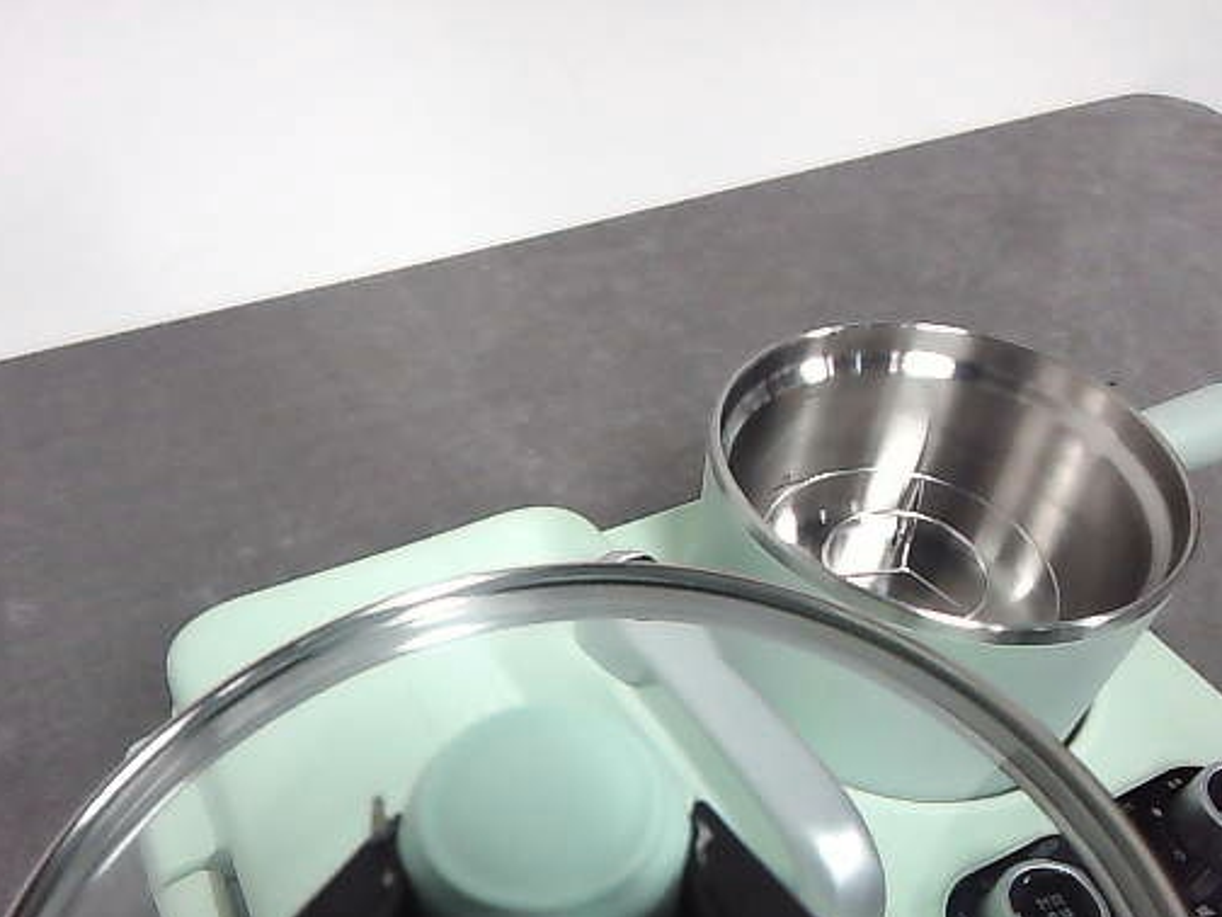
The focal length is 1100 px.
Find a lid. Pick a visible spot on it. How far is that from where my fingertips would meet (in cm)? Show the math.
Where the fingertips would meet: at (555, 848), depth: about 12.3 cm
Lid: at (568, 758), depth: about 11.5 cm
Forward = object depth - fingertip depth = 11.5 - 12.3 = -0.8 cm
Right of the fingertips: about 0.1 cm
Down from the fingertips: about -1.1 cm
Straight-line distance = sqrt(forward^2 + right^2 + down^2) = sqrt((-0.8)^2 + 0.1^2 + (-1.1)^2) = 1.4 cm
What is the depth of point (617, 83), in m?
0.69
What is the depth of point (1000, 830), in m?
0.37
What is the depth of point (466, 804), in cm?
11.1
